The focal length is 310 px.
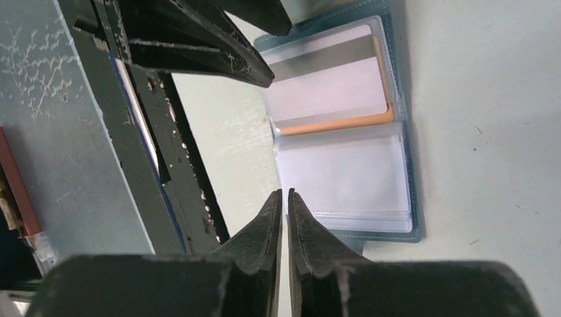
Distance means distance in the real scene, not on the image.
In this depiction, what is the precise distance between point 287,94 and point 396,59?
0.244 ft

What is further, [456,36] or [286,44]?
[286,44]

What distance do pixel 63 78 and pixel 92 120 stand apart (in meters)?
0.07

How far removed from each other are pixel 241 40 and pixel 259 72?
23mm

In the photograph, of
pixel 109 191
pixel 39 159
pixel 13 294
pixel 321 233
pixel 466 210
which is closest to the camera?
pixel 321 233

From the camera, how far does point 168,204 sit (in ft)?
1.14

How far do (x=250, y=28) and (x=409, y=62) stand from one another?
12.0 centimetres

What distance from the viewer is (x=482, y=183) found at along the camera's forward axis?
0.18 meters

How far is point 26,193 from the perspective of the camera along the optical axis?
562mm

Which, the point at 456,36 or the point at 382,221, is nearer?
the point at 456,36

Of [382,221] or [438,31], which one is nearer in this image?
[438,31]

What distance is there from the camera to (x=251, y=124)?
0.850 ft

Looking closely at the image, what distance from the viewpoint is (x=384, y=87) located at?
0.18 meters

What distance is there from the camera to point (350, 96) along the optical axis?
196mm

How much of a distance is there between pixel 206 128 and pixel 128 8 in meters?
0.15

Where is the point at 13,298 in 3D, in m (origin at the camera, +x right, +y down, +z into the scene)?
(-0.612, 0.320, 0.711)

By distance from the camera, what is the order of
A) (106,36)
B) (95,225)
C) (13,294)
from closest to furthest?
(106,36), (95,225), (13,294)

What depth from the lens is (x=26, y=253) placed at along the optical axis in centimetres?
68.2

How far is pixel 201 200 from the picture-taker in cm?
31.4

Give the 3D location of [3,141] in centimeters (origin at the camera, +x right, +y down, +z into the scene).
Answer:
(-48.6, -3.1, 54.7)

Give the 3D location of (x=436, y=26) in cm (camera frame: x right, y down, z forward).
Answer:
(8.8, -7.5, 17.2)

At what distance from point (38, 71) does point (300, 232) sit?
0.50m

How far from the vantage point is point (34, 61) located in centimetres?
42.8
